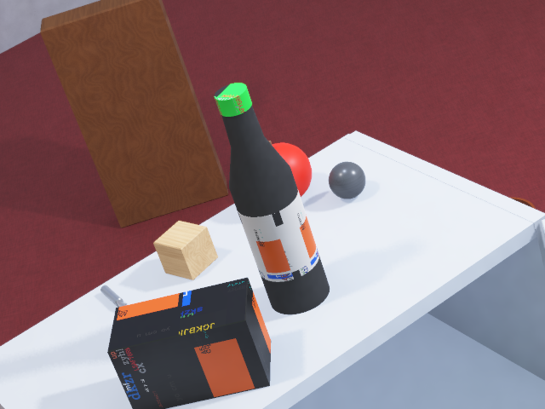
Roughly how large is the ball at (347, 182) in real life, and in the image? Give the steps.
Real size ~ 3.9 cm
Opposite edges: (347, 162), (347, 198)
Apparent size = 198 - 162 = 36 px
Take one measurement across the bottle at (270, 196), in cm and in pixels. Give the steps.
Real size ~ 5.8 cm
Opposite edges: (236, 208), (296, 188)
Apparent size = sqrt((296 - 236)**2 + (208 - 188)**2) = 63 px
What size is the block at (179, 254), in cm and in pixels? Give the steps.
Real size ~ 6.4 cm
Opposite edges: (163, 269), (208, 231)
Apparent size = sqrt((208 - 163)**2 + (269 - 231)**2) = 59 px
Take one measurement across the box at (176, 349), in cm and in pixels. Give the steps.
Real size ~ 14.3 cm
Opposite edges: (113, 365), (265, 329)
Apparent size = sqrt((265 - 113)**2 + (365 - 329)**2) = 156 px
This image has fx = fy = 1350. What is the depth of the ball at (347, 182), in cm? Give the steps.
Distance from the camera = focal length * real size / apparent size = 1350 * 3.9 / 36 = 146.2 cm
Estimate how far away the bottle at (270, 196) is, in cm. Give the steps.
Distance from the camera = focal length * real size / apparent size = 1350 * 5.8 / 63 = 124.3 cm
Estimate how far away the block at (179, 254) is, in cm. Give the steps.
Distance from the camera = focal length * real size / apparent size = 1350 * 6.4 / 59 = 146.4 cm
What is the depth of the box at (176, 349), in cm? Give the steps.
Distance from the camera = focal length * real size / apparent size = 1350 * 14.3 / 156 = 123.8 cm
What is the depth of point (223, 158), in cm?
363.9
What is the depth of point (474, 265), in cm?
128.2
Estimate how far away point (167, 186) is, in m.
3.427
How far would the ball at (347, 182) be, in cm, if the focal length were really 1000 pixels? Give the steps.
Distance from the camera = focal length * real size / apparent size = 1000 * 3.9 / 36 = 108.3 cm
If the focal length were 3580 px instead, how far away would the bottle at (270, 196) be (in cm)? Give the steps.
Distance from the camera = focal length * real size / apparent size = 3580 * 5.8 / 63 = 329.6 cm
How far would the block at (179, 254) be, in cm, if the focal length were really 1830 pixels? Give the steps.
Distance from the camera = focal length * real size / apparent size = 1830 * 6.4 / 59 = 198.5 cm
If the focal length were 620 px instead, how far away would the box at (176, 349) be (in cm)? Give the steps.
Distance from the camera = focal length * real size / apparent size = 620 * 14.3 / 156 = 56.8 cm
